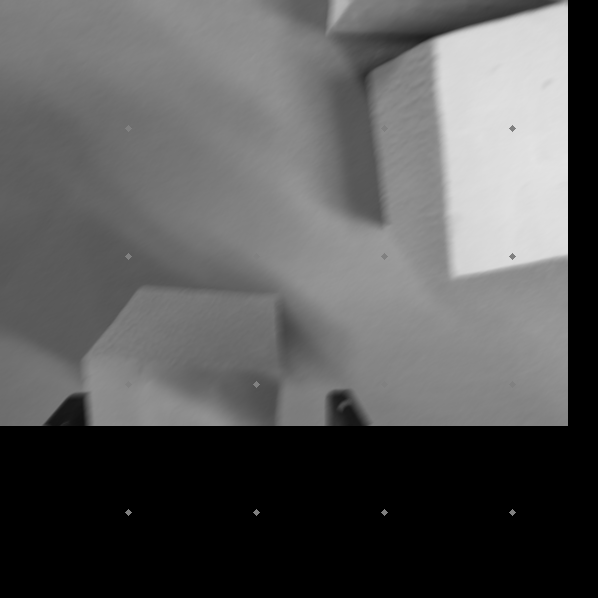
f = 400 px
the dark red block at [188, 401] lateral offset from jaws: left by 4 millimetres
